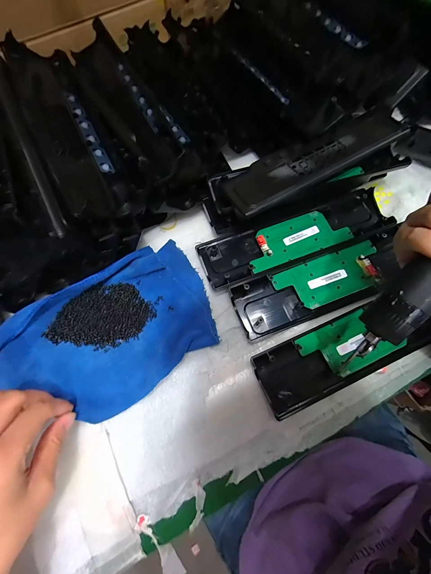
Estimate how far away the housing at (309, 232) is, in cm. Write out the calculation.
Edges: (205, 267), (379, 207)
Actual span ≈ 23.3 cm
Span in the image = √((379 − 205)² + (267 − 207)²) = 184 px
Focal length ≈ 260 px
Depth = focal length × actual span / span in the image = 260 × 23.3 / 184 = 32.9 cm
